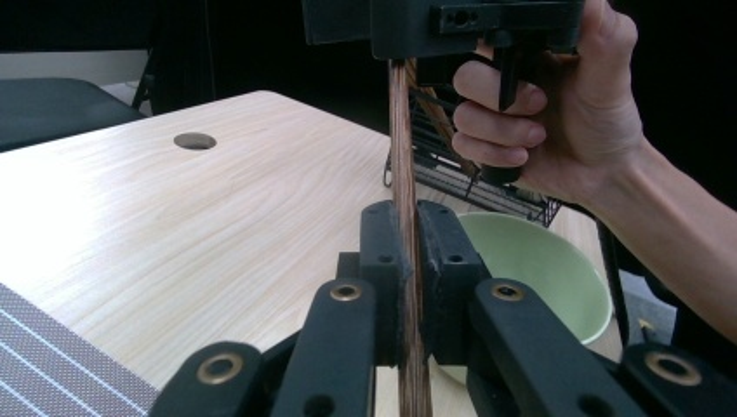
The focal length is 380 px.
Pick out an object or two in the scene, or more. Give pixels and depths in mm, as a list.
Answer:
- stick (402,200): 104 mm

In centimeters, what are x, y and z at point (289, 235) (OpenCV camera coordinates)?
(-7.7, 2.6, 36.4)

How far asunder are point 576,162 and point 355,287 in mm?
200

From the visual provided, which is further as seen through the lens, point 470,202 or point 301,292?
point 470,202

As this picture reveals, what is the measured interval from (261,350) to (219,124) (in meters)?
0.373

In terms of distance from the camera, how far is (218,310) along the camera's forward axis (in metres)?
0.274

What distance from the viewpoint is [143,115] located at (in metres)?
0.999

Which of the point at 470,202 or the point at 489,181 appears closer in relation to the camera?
the point at 489,181

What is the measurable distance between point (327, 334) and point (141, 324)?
0.247 meters

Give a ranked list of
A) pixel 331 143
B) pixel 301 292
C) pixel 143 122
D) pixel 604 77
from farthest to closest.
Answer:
pixel 331 143
pixel 143 122
pixel 301 292
pixel 604 77

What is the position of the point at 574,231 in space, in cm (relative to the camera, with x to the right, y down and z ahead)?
(28.1, 3.2, 51.3)

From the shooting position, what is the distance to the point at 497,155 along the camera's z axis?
0.215 meters

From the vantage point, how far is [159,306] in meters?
0.265

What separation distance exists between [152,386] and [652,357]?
250 mm

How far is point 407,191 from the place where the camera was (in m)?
0.106

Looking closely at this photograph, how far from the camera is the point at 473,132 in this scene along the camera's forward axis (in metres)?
0.213

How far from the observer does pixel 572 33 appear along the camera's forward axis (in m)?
0.134

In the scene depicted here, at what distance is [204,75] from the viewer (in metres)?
1.471
